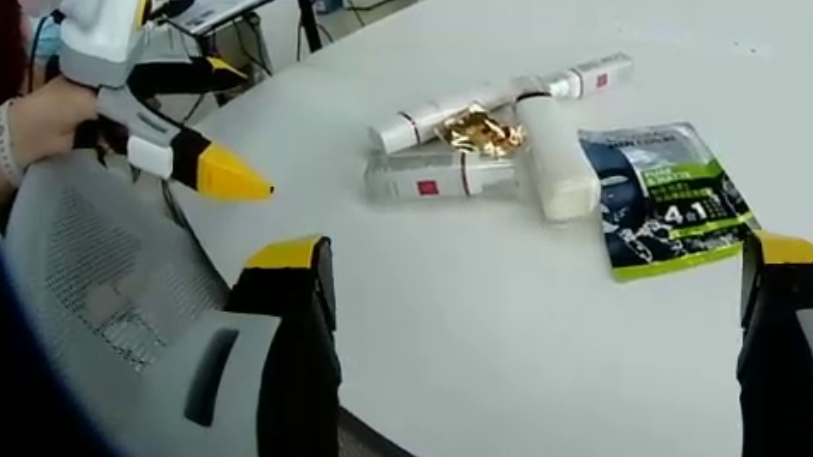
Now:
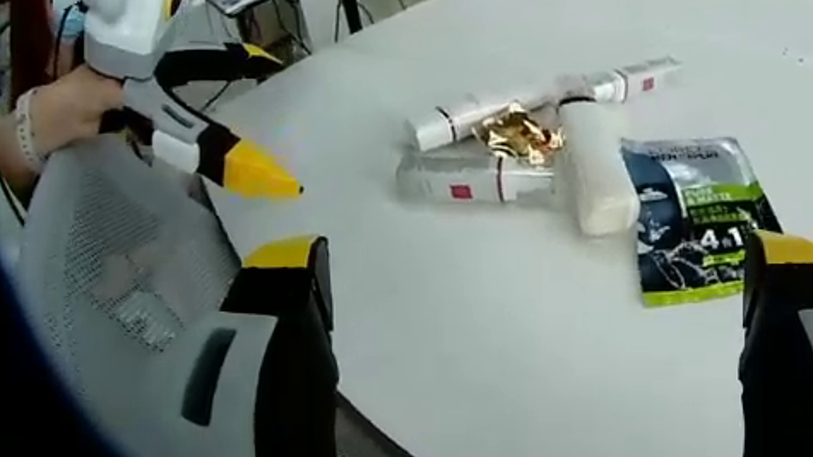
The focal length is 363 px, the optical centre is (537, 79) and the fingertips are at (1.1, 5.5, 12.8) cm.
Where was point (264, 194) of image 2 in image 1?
[237, 195]
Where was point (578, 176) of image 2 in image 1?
[539, 167]
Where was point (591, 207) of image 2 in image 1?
[552, 193]
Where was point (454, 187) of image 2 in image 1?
[421, 183]
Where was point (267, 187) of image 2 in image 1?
[240, 188]
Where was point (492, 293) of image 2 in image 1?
[464, 282]
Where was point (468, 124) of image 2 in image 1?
[430, 125]
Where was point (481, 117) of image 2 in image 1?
[443, 118]
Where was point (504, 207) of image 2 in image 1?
[469, 201]
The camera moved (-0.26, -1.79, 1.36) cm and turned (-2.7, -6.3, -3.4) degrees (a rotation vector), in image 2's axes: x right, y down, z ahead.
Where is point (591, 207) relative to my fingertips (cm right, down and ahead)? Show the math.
Same point in image 1: (552, 193)
Lens distortion: too large to triangulate
Depth by eye ≈ 22.3 cm
Right of the camera ≈ 3.5 cm
Down from the camera ≈ 8.3 cm
Offset = (right, down, depth) - fingertips = (3.5, 8.3, 22.3) - (1.1, 5.5, 12.8) = (2.4, 2.8, 9.5) cm
Would closing now pinch that exact spot? no
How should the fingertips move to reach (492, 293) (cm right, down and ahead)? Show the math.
Same point in image 1: (464, 282)
Lens distortion: too large to triangulate
Depth by eye ≈ 20.0 cm
Right of the camera ≈ -2.9 cm
Down from the camera ≈ 13.6 cm
Offset = (right, down, depth) - fingertips = (-2.9, 13.6, 20.0) - (1.1, 5.5, 12.8) = (-4.0, 8.1, 7.2) cm
Would closing now pinch that exact spot? no
